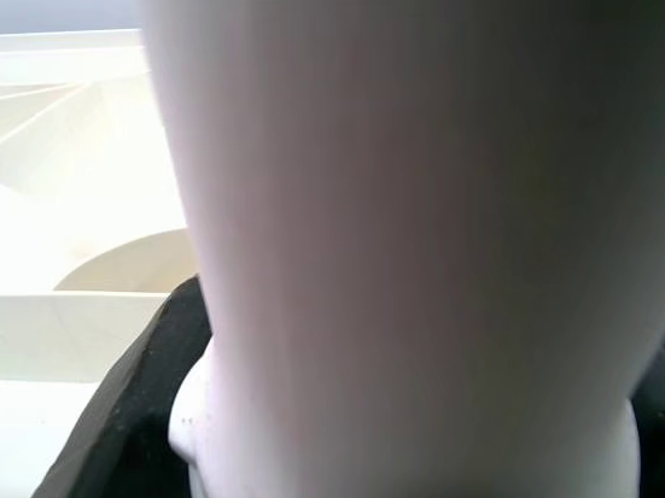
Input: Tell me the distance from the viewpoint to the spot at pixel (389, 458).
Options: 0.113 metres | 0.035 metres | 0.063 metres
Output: 0.063 metres
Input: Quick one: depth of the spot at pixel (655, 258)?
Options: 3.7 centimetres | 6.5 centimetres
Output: 6.5 centimetres
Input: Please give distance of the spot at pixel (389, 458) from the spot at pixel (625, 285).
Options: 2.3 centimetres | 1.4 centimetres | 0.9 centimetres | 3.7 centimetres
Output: 3.7 centimetres
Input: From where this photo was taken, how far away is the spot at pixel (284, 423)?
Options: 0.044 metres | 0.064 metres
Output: 0.064 metres
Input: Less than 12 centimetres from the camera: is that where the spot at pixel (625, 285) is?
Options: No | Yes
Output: Yes
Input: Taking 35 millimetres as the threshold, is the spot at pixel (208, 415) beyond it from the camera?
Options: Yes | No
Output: Yes
